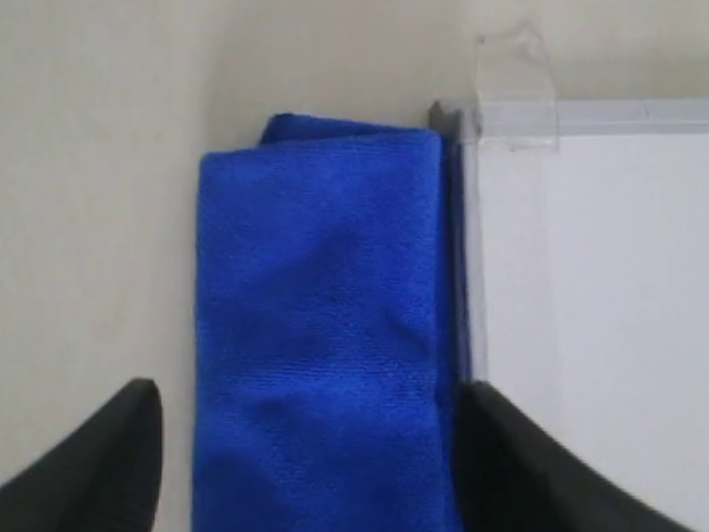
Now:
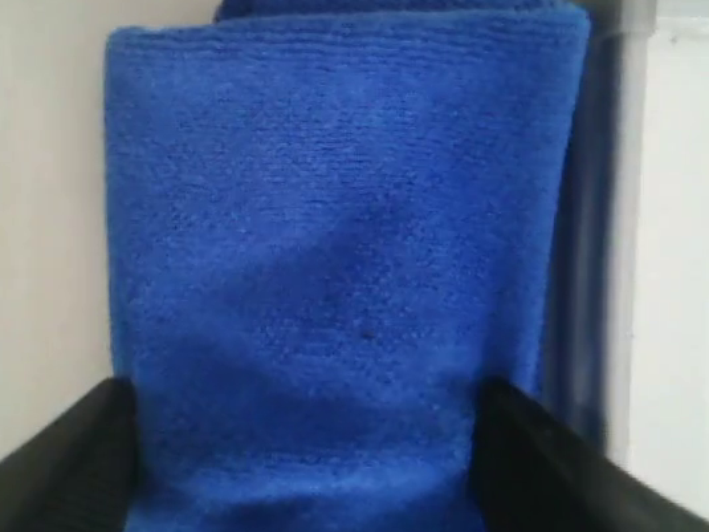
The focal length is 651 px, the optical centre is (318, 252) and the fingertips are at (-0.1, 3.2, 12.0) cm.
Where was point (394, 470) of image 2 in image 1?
[349, 377]
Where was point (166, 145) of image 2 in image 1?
[231, 208]
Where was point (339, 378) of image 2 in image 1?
[318, 323]
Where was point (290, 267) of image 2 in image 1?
[293, 266]
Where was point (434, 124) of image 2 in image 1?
[366, 189]
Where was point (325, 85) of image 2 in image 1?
[312, 173]
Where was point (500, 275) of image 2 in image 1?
[406, 267]
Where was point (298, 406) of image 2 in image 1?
[296, 340]
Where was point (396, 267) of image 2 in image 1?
[349, 263]
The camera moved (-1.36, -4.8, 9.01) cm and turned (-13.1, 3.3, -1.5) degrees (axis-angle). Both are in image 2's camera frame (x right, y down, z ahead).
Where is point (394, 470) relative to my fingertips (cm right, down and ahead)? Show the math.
Same point in image 1: (349, 377)
Lens distortion: small
With the camera's turn undone = (349, 377) rotated by (13.1, -3.3, 1.5) degrees = (310, 227)
Disparity in y = 227 - 470 = -243 px
Pixels from centre = 227 - 252 = -25 px
Depth = (focal length × move down - pixels from centre × move ahead) / disparity = (651 × (-4.8) - (-25) × 9.01) / (-243) = (-3124.8 - (-225.25)) / (-243) = -2899.55 / (-243) = 11.9 cm
Right of the camera = (x - centre x) × depth / focal length = (394 - 318) × 11.9 / 651 = 1.4 cm
Down from the camera = (y - centre y) × depth / focal length = (470 - 252) × 11.9 / 651 = 4.0 cm
Offset = (right, down, depth) - fingertips = (1.4, 4.0, 11.9) - (-0.1, 3.2, 12.0) = (1.5, 0.8, -0.1) cm
Would the fingertips close on that exact spot? yes
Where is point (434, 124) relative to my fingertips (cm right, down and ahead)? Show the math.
Same point in image 1: (366, 189)
Lens distortion: small
With the camera's turn undone = (366, 189) rotated by (13.1, -3.3, 1.5) degrees = (333, 34)
Disparity in x = 333 - 434 = -101 px
Pixels from centre = 333 - 318 = 15 px
Depth = (focal length × move right - pixels from centre × move ahead) / disparity = (651 × (-1.36) - 15 × 9.01) / (-101) = (-885.36 - 135.15) / (-101) = -1020.51 / (-101) = 10.1 cm
Right of the camera = (x - centre x) × depth / focal length = (434 - 318) × 10.1 / 651 = 1.8 cm
Down from the camera = (y - centre y) × depth / focal length = (124 - 252) × 10.1 / 651 = -2.0 cm
Offset = (right, down, depth) - fingertips = (1.8, -2.0, 10.1) - (-0.1, 3.2, 12.0) = (1.9, -5.2, -1.9) cm
Would the fingertips close on that exact spot? no
